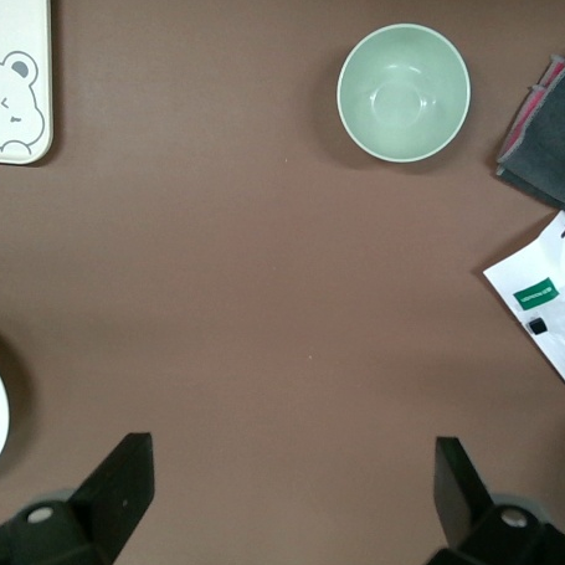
the green bowl z distance from camera (cm)	47
width across the green bowl (cm)	12
